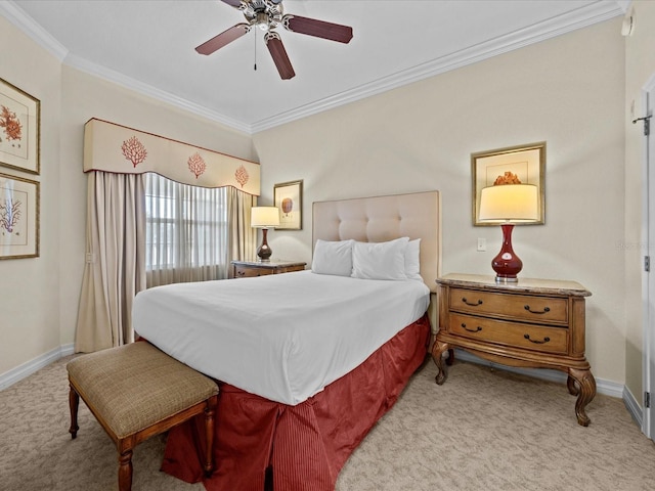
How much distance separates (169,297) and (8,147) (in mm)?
1871

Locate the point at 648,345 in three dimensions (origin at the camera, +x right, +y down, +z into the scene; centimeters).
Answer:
(189, 59, 179)

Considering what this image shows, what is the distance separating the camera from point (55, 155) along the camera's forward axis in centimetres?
283

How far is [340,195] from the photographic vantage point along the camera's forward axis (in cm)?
376

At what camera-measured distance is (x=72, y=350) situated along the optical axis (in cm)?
298

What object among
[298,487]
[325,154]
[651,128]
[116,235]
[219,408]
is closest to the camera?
[298,487]

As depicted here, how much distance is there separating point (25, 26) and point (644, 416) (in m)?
5.16

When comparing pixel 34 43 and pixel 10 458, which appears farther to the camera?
pixel 34 43

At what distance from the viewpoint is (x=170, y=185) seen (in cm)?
372

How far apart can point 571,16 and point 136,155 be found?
4.12m

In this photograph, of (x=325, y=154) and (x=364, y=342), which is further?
(x=325, y=154)

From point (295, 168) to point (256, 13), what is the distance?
7.77 feet

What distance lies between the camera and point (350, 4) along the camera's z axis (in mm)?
2273

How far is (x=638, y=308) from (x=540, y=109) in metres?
1.64

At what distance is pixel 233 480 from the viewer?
4.50 feet

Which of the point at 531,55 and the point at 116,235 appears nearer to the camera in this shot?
the point at 531,55

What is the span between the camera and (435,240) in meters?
2.99

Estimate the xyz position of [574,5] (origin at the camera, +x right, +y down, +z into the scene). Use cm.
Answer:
(185, -179, 227)

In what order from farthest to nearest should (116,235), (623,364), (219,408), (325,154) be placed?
(325,154) → (116,235) → (623,364) → (219,408)

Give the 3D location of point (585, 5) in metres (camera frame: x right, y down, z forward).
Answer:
(1.93, -1.79, 2.26)

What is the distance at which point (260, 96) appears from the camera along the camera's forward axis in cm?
377

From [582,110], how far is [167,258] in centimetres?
433

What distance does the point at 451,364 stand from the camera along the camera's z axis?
9.20ft
